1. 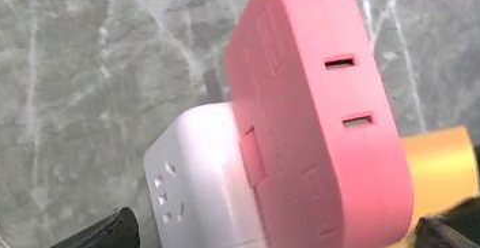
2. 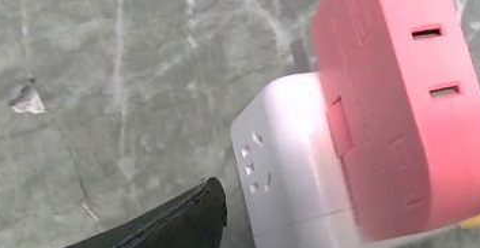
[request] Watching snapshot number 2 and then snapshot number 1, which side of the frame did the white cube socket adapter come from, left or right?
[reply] right
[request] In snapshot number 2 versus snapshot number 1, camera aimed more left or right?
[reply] left
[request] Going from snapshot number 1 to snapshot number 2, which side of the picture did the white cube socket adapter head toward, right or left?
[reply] right
